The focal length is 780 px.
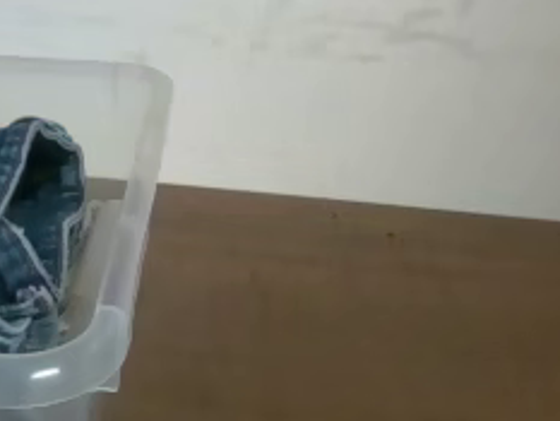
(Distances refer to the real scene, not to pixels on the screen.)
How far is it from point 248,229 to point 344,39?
0.508 feet

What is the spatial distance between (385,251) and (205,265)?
134 mm

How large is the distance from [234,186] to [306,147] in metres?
0.065

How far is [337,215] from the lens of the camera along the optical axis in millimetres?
618

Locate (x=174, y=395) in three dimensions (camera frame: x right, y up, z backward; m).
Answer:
(-0.054, -0.095, -0.390)

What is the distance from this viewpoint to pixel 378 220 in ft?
2.025

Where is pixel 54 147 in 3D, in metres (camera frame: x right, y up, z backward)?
(-0.099, 0.027, -0.333)

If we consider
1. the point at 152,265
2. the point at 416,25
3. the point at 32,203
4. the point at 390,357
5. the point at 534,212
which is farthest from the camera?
the point at 534,212

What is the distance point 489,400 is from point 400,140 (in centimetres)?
25.2

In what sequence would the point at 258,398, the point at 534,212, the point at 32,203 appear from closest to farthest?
the point at 32,203 → the point at 258,398 → the point at 534,212

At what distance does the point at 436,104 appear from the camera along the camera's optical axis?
61.3 cm

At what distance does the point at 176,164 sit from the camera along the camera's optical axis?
628mm

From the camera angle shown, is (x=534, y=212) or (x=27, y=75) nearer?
(x=27, y=75)

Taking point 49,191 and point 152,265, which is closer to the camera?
point 49,191

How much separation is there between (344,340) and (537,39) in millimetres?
278

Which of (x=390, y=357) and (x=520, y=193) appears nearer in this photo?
(x=390, y=357)

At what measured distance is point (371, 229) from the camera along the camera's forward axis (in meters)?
0.602

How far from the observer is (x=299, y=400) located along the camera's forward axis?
15.81 inches

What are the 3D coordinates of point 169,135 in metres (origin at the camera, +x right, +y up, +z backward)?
(-0.089, 0.059, -0.619)

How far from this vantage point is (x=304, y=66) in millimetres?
598

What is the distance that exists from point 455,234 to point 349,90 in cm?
13.4

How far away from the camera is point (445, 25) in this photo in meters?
0.588

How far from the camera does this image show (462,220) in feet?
2.088
